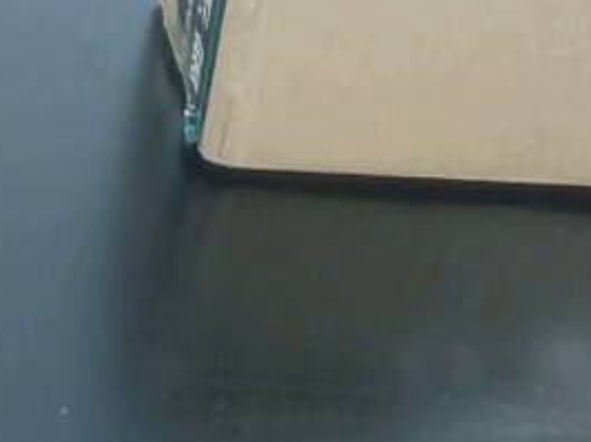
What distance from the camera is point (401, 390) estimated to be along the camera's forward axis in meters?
0.343

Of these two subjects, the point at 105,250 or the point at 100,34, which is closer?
the point at 105,250

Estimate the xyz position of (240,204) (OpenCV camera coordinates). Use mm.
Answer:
(-16, -5, 397)

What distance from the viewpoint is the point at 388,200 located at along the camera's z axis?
0.415m

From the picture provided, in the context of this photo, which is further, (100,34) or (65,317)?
(100,34)

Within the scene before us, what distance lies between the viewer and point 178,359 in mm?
334

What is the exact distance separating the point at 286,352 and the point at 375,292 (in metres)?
0.041

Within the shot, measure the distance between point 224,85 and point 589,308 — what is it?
0.402ft

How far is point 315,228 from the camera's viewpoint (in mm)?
394

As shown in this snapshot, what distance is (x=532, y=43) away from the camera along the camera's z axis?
0.397 metres

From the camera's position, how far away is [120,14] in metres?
0.477

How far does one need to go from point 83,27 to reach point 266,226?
0.391ft

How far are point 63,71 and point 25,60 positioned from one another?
1.3 centimetres

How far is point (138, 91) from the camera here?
43.7 centimetres

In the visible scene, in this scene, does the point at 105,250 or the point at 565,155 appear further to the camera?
the point at 565,155

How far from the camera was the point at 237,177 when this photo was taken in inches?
16.07

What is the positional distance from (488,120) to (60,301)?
14.6 cm

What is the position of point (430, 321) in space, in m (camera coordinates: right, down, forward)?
(0.037, 0.028, 0.369)

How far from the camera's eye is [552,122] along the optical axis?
418mm

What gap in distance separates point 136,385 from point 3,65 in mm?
152

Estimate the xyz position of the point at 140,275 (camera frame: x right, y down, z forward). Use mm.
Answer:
(-42, 14, 359)
